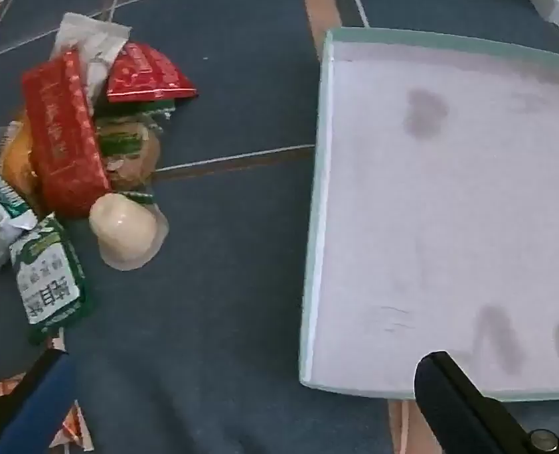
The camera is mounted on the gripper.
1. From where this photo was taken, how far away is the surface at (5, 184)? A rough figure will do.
0.23 m
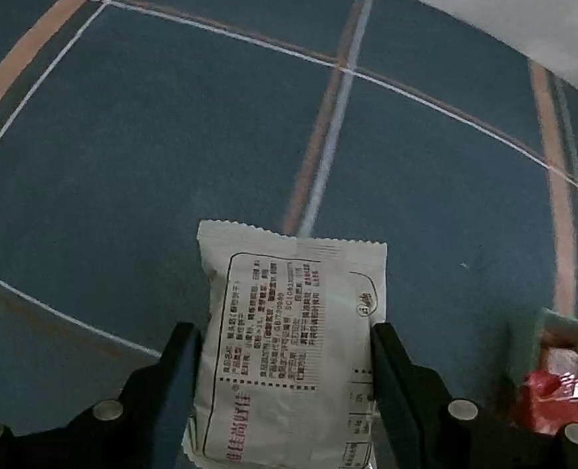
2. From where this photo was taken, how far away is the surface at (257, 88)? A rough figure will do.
0.26 m
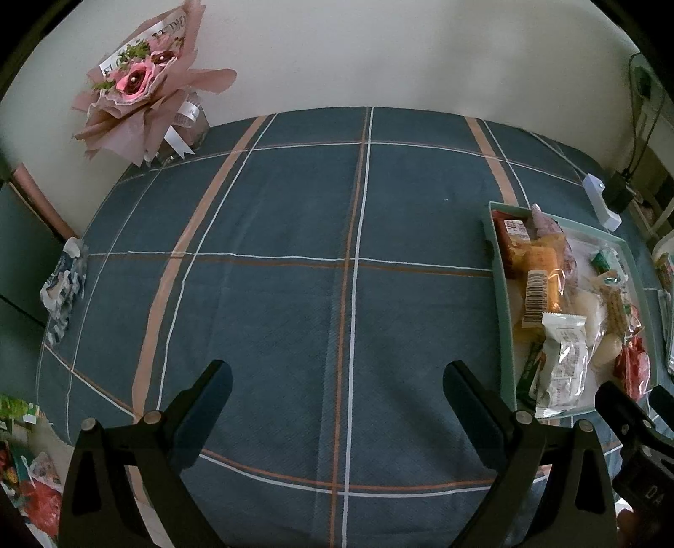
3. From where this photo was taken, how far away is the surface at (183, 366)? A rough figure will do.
0.23 m
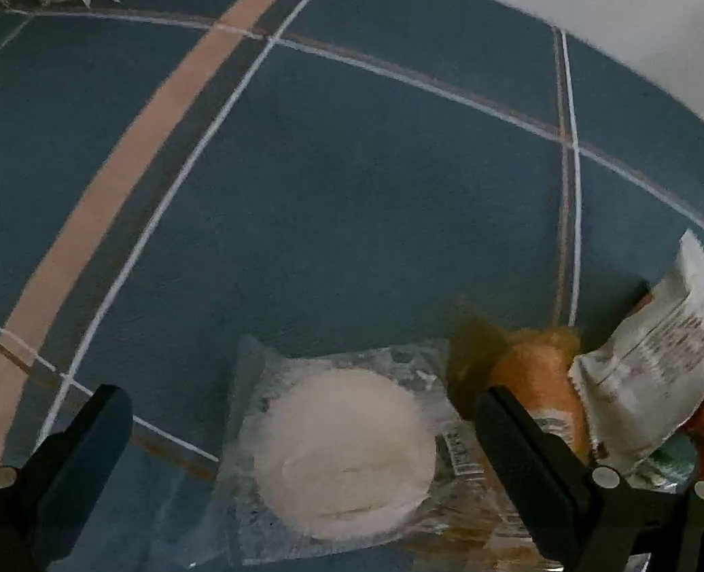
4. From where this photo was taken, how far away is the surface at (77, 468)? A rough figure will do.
0.07 m
